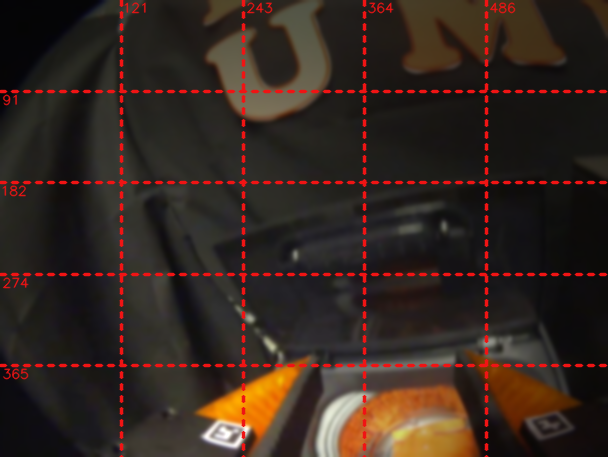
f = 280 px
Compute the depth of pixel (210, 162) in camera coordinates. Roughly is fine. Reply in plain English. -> It's roughly 0.75 m from the lens.
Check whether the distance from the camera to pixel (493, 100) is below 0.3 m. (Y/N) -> N
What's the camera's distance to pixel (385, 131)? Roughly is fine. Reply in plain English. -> Pixel (385, 131) sits about 0.55 m away.
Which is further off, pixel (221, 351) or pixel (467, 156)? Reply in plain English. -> That's pixel (221, 351).
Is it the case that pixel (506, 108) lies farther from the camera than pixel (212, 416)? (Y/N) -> Y
